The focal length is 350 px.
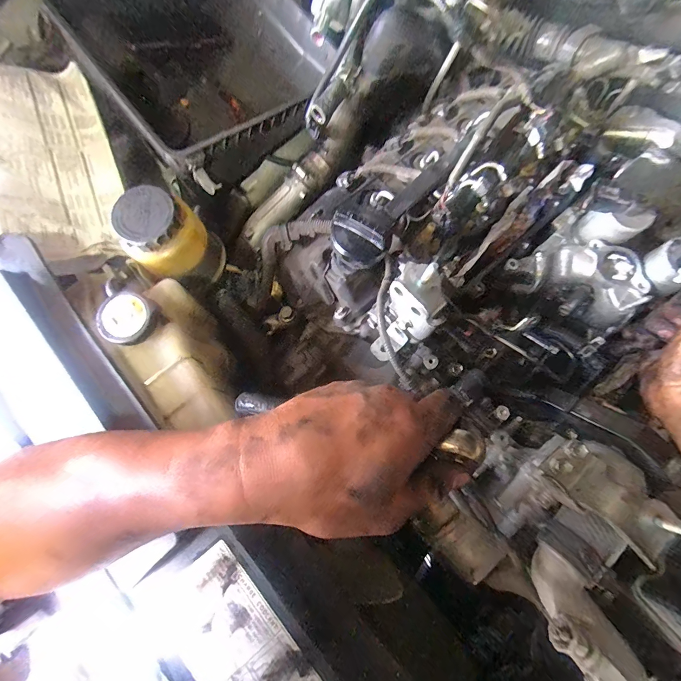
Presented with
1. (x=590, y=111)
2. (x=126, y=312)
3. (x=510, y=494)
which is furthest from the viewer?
(x=590, y=111)

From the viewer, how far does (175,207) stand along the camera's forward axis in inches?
13.84

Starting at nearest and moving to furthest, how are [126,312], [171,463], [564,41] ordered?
[171,463] → [126,312] → [564,41]

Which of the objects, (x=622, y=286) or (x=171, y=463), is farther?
(x=622, y=286)

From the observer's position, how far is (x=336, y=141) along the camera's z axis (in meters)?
0.517

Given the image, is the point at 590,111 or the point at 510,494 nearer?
the point at 510,494

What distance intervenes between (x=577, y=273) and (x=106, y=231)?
0.593 m

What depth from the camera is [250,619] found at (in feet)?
0.880

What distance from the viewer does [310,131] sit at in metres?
0.486

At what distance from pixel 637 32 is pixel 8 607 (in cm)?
98.2

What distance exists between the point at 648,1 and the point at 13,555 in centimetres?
80.9

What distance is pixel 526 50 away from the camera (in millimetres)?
505

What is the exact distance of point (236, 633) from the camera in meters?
0.266

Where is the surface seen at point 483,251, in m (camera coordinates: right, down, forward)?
(0.200, -0.125, 0.486)

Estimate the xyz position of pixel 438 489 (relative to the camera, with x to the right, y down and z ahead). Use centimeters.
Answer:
(6.4, 9.8, 22.7)

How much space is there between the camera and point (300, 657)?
263 millimetres

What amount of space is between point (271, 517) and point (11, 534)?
0.170 m

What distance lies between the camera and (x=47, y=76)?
49.7 centimetres

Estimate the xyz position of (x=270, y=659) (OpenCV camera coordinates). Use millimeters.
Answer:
(-53, 241, 262)

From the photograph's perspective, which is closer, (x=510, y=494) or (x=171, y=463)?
(x=171, y=463)

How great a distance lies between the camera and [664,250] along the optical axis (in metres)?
0.372

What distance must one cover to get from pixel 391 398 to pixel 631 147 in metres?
0.620

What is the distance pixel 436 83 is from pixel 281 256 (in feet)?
1.196
